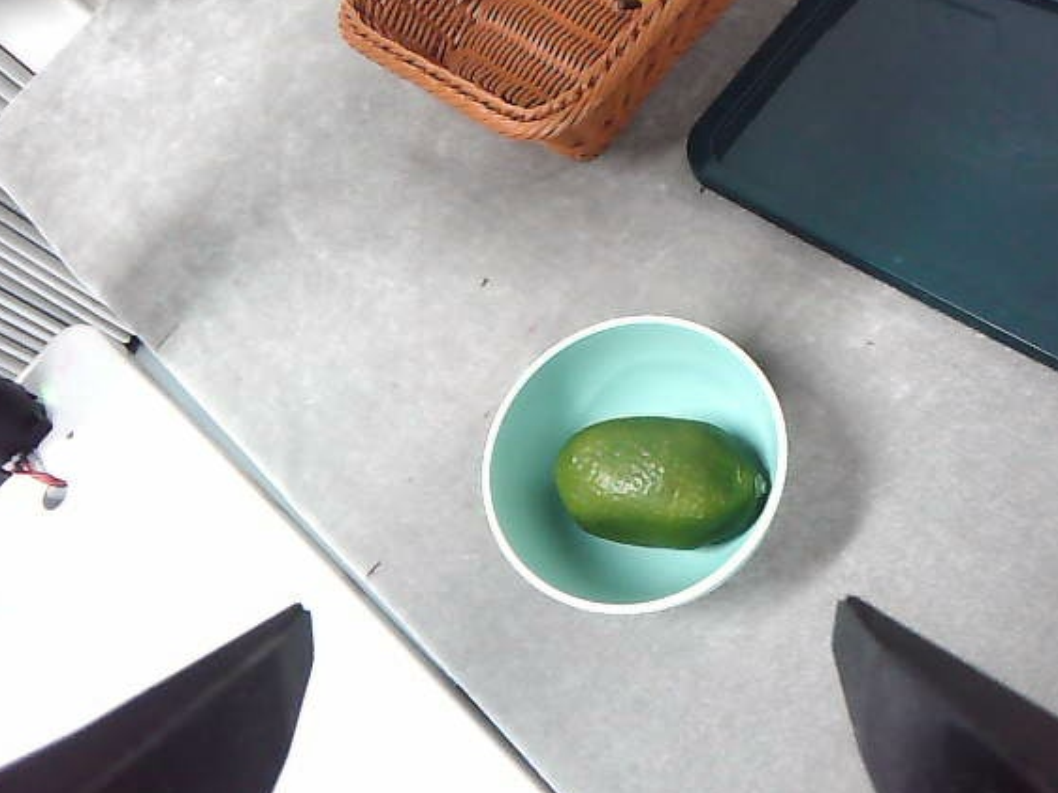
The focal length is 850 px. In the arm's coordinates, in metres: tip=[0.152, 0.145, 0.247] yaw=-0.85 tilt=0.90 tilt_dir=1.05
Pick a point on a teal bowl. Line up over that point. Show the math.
Teal bowl: at (641, 364)
Spot straight below the gripper: (801, 763)
Error right in the picture ≈ -0.044 m
Error up in the picture ≈ 0.154 m
Picture right, in the arm's axes = (cos(yaw), sin(yaw)) = (cos(-0.85), sin(-0.85)) = (0.660, -0.751)
Picture up, in the arm's axes = (-sin(yaw), cos(yaw)) = (0.751, 0.660)
Move = error right × picture right + error up × picture up = -0.044 × (0.660, -0.751) + 0.154 × (0.751, 0.660) = (0.087, 0.135) m
Goal = tip + move = (0.152, 0.145) + (0.087, 0.135) = (0.239, 0.280) m
Distance to move = √(0.087² + 0.135²) = 0.161 m
Lined up before moving (within 0.02 m)? 0.161 ≥ 0.02, so no
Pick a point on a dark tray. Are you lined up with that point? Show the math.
Dark tray: at (949, 129)
Spot straight below the gripper: (801, 763)
Error right in the picture ≈ 0.096 m
Error up in the picture ≈ 0.262 m
Picture right, in the arm's axes = (cos(yaw), sin(yaw)) = (cos(-0.85), sin(-0.85)) = (0.660, -0.751)
Picture up, in the arm's axes = (-sin(yaw), cos(yaw)) = (0.751, 0.660)
Move = error right × picture right + error up × picture up = 0.096 × (0.660, -0.751) + 0.262 × (0.751, 0.660) = (0.260, 0.101) m
Goal = tip + move = (0.152, 0.145) + (0.260, 0.101) = (0.412, 0.246) m
Distance to move = √(0.260² + 0.101²) = 0.279 m
Lined up (within 0.02 m)? 0.279 ≥ 0.02, so no
